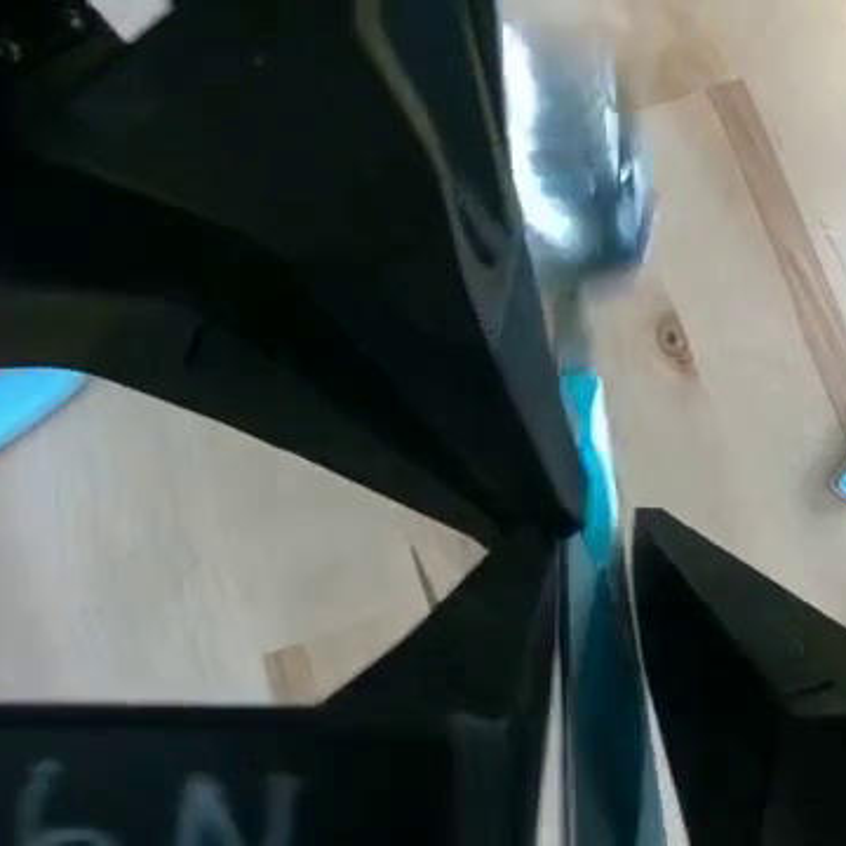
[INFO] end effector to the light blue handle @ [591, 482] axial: 0.6 cm.
